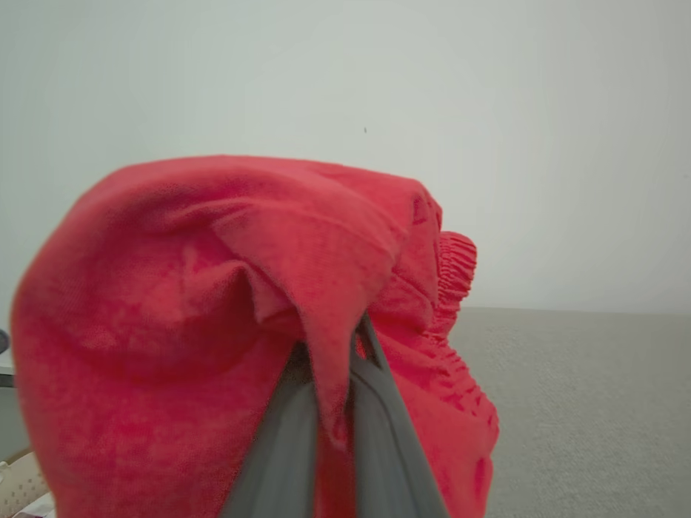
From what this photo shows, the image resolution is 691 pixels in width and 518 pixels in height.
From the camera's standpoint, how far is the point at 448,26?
0.56 meters

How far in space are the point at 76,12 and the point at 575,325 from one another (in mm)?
887

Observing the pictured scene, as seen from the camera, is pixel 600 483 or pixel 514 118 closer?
pixel 600 483

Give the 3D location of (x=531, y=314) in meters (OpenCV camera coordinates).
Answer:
(0.275, 0.082, 0.531)

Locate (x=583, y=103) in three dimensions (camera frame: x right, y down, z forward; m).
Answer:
(0.382, -0.251, 0.590)

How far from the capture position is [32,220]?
2.243 ft

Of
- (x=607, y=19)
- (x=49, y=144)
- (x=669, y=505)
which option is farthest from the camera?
(x=49, y=144)

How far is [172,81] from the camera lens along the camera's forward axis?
1.969ft

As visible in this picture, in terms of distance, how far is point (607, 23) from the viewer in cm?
55.3

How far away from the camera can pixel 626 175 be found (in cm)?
62.1

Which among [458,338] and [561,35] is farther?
[561,35]

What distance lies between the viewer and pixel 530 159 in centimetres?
62.0

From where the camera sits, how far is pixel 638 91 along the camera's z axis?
57.9 centimetres

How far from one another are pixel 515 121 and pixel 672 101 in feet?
0.84

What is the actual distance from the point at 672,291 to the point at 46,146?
3.969 ft

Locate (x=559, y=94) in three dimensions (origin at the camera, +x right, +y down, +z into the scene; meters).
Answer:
(0.340, -0.262, 0.587)

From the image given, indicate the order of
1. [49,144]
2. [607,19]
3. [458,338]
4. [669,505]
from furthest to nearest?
1. [49,144]
2. [607,19]
3. [458,338]
4. [669,505]

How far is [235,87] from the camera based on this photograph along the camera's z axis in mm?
601

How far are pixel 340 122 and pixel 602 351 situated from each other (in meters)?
0.50

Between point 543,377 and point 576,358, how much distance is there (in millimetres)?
60

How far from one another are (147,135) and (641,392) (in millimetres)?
783

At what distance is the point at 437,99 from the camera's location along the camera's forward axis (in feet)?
1.96

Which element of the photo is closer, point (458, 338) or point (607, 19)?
point (458, 338)
